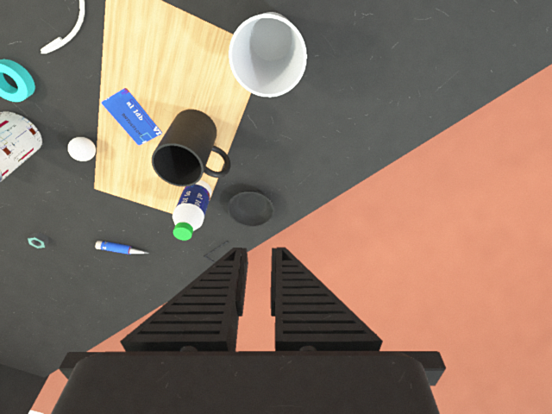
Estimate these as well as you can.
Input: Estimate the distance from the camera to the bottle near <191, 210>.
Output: 531 millimetres
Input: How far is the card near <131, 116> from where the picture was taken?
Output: 513 millimetres
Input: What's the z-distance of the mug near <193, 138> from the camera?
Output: 444 millimetres
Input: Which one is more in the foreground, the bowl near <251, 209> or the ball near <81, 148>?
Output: The ball
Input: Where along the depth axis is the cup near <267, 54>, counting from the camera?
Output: 440 millimetres
